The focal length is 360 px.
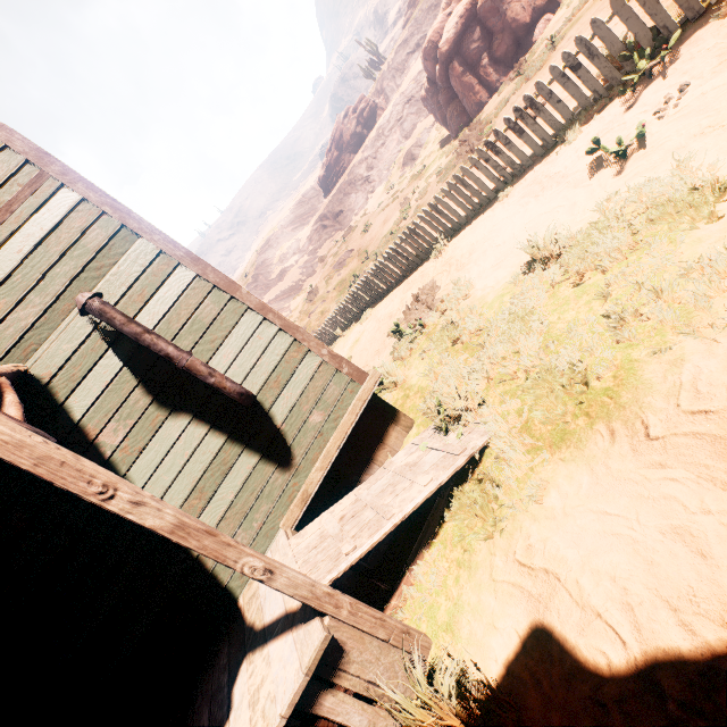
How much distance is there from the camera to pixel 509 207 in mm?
6938

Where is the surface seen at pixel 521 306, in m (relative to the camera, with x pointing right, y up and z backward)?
(1.84, 0.66, -4.21)

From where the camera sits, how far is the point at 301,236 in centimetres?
5003

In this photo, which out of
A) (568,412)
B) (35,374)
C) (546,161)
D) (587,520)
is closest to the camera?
(587,520)

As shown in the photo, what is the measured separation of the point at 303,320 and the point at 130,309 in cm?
2340

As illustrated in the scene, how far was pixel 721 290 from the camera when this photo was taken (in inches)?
93.3

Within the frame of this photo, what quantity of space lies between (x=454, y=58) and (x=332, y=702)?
25.8 meters

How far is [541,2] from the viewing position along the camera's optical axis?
17562mm

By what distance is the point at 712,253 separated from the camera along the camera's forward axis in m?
2.49

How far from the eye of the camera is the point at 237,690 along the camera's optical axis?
2775 millimetres

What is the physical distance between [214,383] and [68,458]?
1646mm

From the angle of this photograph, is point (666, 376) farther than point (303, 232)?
No

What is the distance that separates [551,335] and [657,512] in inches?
76.8

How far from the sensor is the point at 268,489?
13.6 feet

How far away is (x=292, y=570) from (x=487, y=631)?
1332 mm

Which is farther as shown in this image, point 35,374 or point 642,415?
point 35,374

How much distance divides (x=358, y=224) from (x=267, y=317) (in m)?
31.0

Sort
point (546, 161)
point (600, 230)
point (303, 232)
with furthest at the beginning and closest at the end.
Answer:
1. point (303, 232)
2. point (546, 161)
3. point (600, 230)

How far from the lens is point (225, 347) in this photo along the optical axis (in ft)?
13.5

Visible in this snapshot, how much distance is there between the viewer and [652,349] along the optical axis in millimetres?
2570

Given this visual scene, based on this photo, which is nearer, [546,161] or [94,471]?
[94,471]

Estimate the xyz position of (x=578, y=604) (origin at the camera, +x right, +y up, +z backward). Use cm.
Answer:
(120, -135, -203)

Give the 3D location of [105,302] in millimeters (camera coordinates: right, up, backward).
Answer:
(-2429, 571, -3416)
